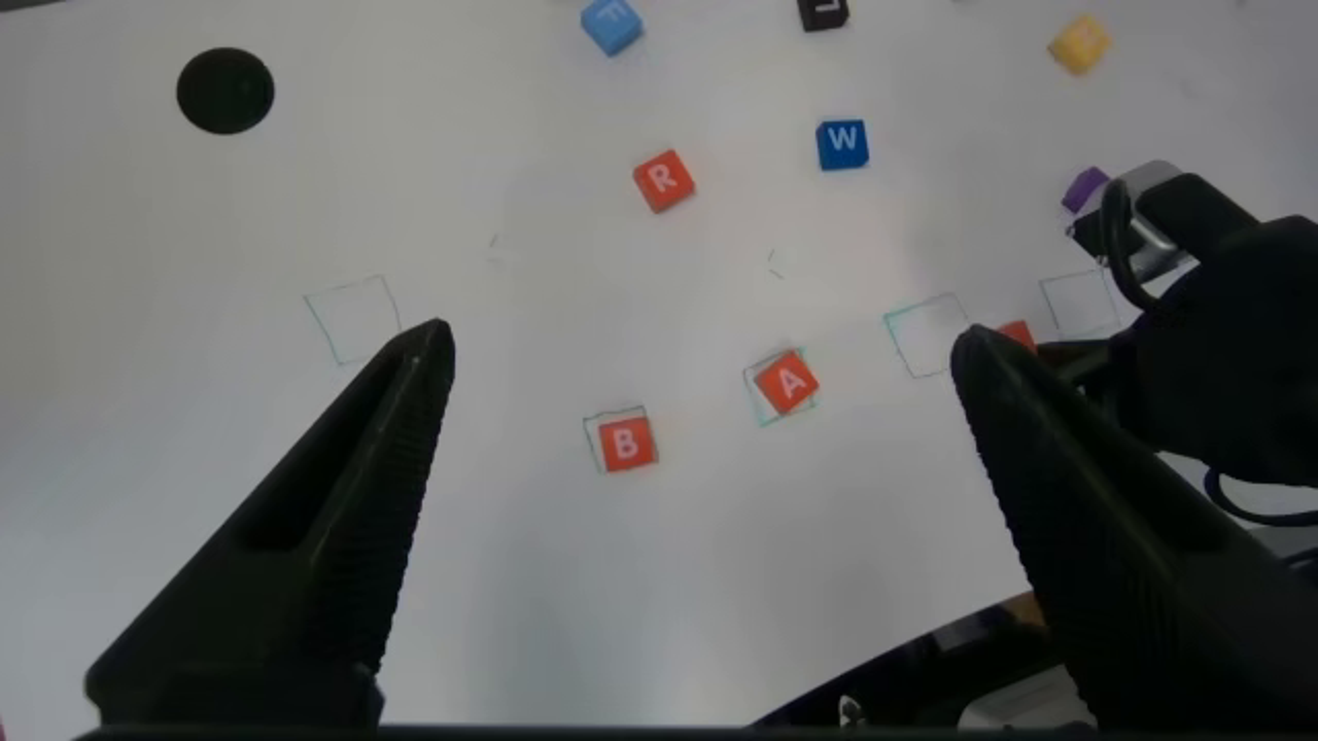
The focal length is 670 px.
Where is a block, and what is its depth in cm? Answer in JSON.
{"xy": [666, 184], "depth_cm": 43.6}
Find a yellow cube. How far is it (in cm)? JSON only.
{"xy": [1082, 42], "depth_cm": 48.4}
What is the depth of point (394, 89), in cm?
43.9
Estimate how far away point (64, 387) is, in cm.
39.7
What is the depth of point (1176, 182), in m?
0.27
